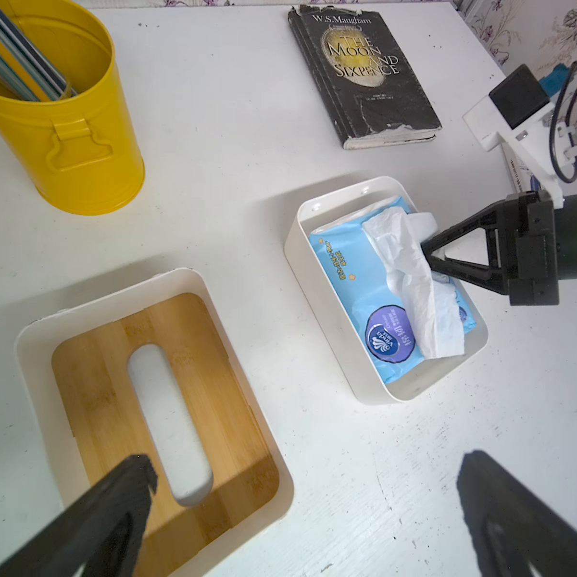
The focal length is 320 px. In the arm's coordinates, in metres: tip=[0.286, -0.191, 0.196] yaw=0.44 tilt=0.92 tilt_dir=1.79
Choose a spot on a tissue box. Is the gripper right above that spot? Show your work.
Tissue box: pixel (328, 207)
Where the gripper would land: (244, 449)
Offset right in the image ≈ 0.059 m
Offset up in the image ≈ 0.196 m
Image right, in the arm's axes = (cos(yaw), sin(yaw)) = (cos(0.44), sin(0.44)) = (0.905, 0.426)
Image up, in the arm's axes = (-sin(yaw), cos(yaw)) = (-0.426, 0.905)
Move = offset right * image right + offset up * image up = 0.059 * (0.905, 0.426) + 0.196 * (-0.426, 0.905) = (-0.030, 0.203) m
New position = tip + move = (0.286, -0.191) + (-0.030, 0.203) = (0.256, 0.012) m
Distance to move = sqrt((-0.030)^2 + 0.203^2) = 0.205 m
Lined up (within 0.02 m)? 0.205 >= 0.02, so no
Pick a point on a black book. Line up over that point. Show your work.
Black book: pixel (373, 94)
Where the gripper would land: (244, 449)
Offset right in the image ≈ 0.136 m
Offset up in the image ≈ 0.398 m
Image right, in the arm's axes = (cos(yaw), sin(yaw)) = (cos(0.44), sin(0.44)) = (0.905, 0.426)
Image up, in the arm's axes = (-sin(yaw), cos(yaw)) = (-0.426, 0.905)
Move = offset right * image right + offset up * image up = 0.136 * (0.905, 0.426) + 0.398 * (-0.426, 0.905) = (-0.046, 0.418) m
New position = tip + move = (0.286, -0.191) + (-0.046, 0.418) = (0.240, 0.227) m
Distance to move = sqrt((-0.046)^2 + 0.418^2) = 0.421 m
Lined up to begin with (within 0.02 m)? 0.421 >= 0.02, so no
